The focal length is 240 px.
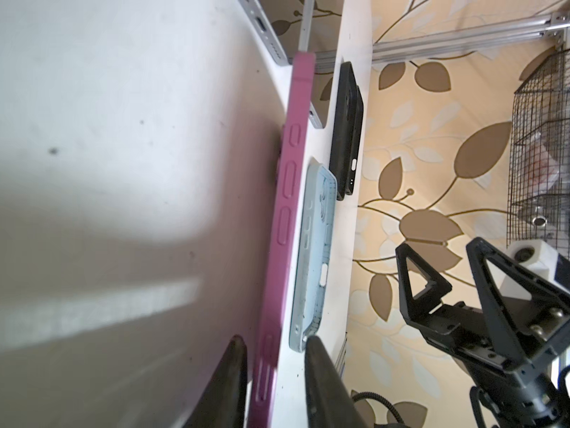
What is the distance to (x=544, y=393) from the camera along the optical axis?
20.3 cm

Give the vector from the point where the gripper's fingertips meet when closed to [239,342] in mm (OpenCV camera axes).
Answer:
(-13, -7, -8)

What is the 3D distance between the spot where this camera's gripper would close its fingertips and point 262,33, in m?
0.130

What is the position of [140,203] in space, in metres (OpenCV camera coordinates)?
(-0.039, -0.003, 0.063)

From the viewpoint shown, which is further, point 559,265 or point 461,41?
point 461,41

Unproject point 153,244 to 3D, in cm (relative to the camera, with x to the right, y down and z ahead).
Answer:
(-3.9, 0.8, 6.8)

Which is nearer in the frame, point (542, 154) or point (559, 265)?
point (559, 265)

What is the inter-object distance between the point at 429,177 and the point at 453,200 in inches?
2.99

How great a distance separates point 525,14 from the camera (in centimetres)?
54.8

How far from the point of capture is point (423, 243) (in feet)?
2.018

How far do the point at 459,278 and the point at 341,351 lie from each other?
0.324m

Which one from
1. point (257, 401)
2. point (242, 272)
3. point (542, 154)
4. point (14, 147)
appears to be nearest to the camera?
point (14, 147)

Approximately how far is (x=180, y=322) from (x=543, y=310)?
9.93 inches

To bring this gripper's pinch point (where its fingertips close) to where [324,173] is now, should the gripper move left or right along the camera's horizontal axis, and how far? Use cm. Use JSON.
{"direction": "right", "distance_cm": 4.1}

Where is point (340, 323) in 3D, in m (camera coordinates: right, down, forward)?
(0.112, 0.208, 0.489)

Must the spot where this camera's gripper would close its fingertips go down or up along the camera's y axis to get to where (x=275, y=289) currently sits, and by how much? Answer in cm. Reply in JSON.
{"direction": "up", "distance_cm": 2.5}

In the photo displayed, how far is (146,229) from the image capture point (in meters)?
0.066

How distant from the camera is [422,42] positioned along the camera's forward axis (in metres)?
0.631

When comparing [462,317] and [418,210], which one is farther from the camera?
[418,210]

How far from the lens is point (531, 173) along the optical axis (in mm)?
460

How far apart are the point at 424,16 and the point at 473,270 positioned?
2.085ft

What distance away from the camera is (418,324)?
27.0 cm

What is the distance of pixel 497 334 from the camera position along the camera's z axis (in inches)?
7.16

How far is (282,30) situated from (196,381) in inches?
5.97

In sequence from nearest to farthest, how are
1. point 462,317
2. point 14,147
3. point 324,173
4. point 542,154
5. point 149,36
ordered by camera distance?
point 14,147
point 149,36
point 324,173
point 462,317
point 542,154

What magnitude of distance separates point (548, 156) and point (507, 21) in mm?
347

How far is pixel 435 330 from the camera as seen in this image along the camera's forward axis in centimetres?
24.9
